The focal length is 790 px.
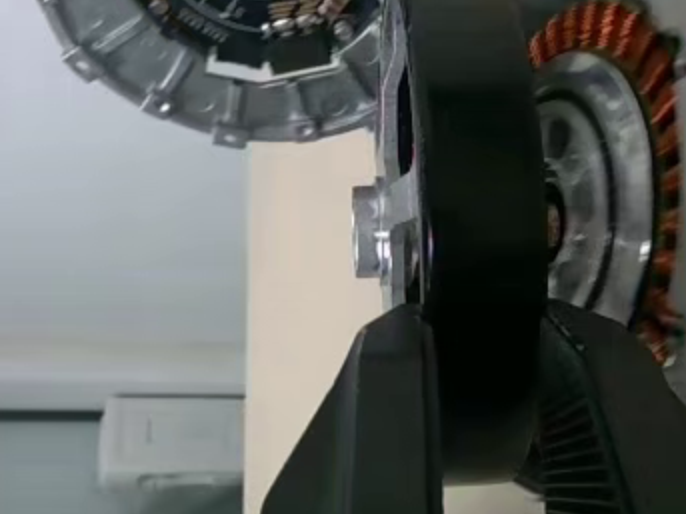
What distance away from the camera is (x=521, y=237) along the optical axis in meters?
0.086

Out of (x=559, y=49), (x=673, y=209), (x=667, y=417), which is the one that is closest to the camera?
(x=667, y=417)

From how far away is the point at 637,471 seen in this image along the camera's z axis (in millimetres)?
64

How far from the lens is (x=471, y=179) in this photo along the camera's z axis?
0.281ft

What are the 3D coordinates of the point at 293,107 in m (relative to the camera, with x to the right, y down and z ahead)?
(-0.010, -0.032, 0.168)

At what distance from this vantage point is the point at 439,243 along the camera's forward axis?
0.279 ft

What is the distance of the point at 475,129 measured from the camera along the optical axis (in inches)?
3.41

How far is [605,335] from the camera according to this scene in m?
0.082

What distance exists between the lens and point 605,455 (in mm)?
67

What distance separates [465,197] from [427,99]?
13 mm

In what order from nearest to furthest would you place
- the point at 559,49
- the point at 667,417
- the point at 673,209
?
the point at 667,417 < the point at 673,209 < the point at 559,49

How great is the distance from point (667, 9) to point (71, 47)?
112 millimetres

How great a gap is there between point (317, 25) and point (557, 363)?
0.101 m

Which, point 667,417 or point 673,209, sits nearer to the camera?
point 667,417

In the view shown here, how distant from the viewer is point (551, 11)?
0.448 feet

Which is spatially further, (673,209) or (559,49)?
(559,49)

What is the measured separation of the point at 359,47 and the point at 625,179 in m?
0.070

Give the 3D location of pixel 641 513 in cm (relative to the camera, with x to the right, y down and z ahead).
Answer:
(2.4, 2.0, 6.1)

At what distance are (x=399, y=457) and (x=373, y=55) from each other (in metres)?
0.113

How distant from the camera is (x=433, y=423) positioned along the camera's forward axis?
2.75 inches

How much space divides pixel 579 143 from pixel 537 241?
0.044m

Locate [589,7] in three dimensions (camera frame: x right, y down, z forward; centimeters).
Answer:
(4.0, -4.0, 12.3)

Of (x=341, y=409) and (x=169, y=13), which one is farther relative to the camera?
(x=169, y=13)
